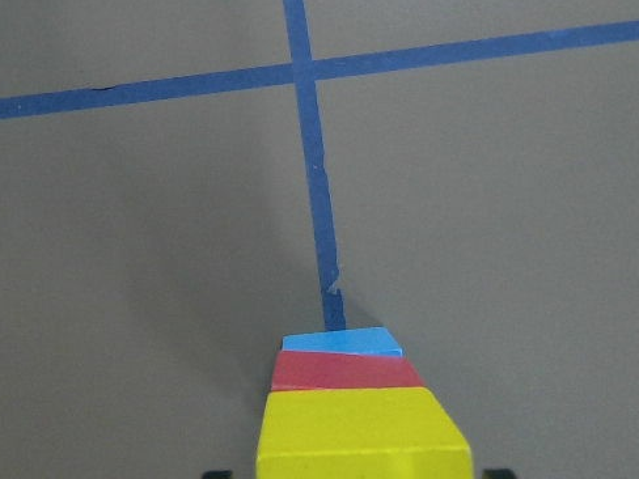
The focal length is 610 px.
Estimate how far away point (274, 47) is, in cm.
29.6
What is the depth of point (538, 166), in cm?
29.5
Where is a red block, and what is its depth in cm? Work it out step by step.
Position in the image: (297, 371)
Edge pixels: (274, 371), (415, 371)
Apparent span = 415 - 274 = 141 px
Actual span ≈ 5.1 cm
Depth = focal length * actual span / apparent span = 610 * 5.1 / 141 = 22.1 cm
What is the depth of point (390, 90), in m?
0.296
